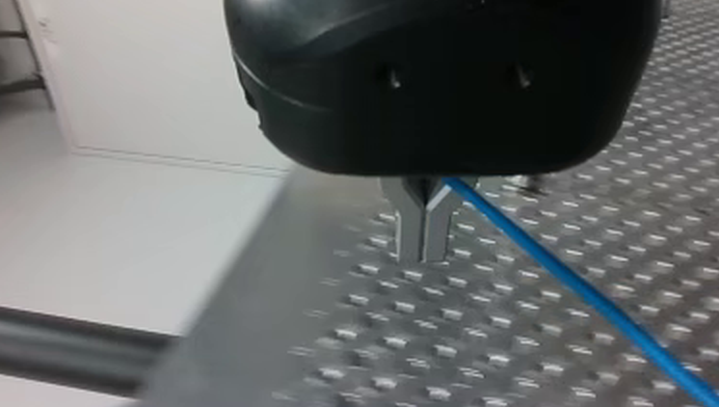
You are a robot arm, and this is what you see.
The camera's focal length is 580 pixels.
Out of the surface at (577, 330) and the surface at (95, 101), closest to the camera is the surface at (577, 330).
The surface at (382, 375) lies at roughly twenty-two centimetres from the camera.
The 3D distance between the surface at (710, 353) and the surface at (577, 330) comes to five centimetres.
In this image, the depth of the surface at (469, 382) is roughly twenty-one centimetres.
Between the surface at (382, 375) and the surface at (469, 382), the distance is three centimetres.
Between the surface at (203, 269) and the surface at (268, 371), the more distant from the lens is the surface at (203, 269).
